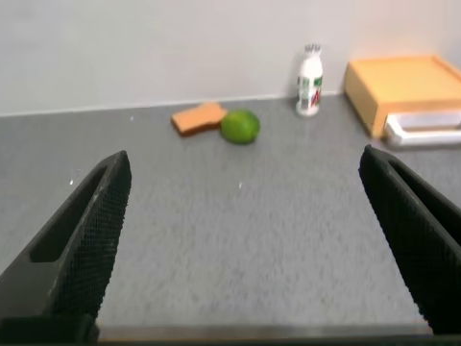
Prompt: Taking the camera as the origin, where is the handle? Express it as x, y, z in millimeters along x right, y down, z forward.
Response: (436, -95, 558)

